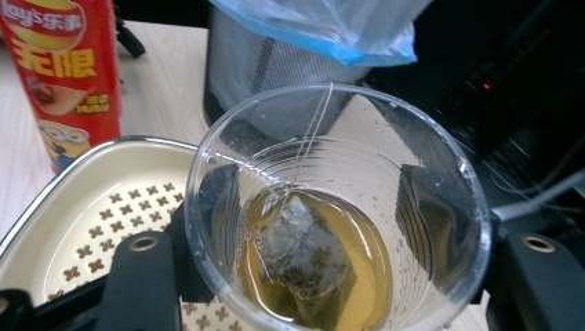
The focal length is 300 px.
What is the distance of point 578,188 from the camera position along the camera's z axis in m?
1.541

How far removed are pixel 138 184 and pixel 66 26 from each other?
10.8cm

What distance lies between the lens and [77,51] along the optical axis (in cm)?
20.1

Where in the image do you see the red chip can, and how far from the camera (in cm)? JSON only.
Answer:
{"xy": [65, 76], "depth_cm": 21.0}

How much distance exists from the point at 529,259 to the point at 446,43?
1.772 metres

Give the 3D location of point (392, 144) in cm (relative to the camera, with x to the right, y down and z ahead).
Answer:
(4.1, -0.9, 12.2)

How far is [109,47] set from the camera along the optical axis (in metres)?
0.218

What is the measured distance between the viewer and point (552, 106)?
4.520 feet

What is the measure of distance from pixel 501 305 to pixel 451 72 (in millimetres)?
1819

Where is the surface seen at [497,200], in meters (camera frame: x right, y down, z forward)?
(1.164, 0.202, 1.688)

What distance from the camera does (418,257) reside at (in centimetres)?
10.6

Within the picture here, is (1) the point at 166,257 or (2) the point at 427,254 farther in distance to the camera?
(2) the point at 427,254

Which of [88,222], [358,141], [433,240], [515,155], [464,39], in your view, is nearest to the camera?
[433,240]

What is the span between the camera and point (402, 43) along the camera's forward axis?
29.7 cm

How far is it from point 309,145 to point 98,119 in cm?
20.3

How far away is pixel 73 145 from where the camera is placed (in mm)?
258

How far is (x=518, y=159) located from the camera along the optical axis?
2.009 meters

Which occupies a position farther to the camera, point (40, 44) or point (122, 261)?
point (40, 44)
